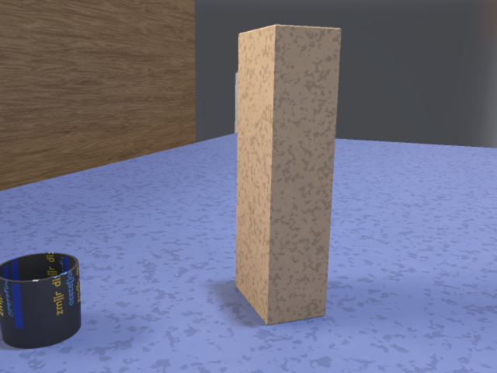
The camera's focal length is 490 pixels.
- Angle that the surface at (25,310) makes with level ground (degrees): 89 degrees
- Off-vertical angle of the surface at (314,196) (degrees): 0 degrees
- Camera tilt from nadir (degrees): 78 degrees
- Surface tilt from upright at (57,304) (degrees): 1 degree
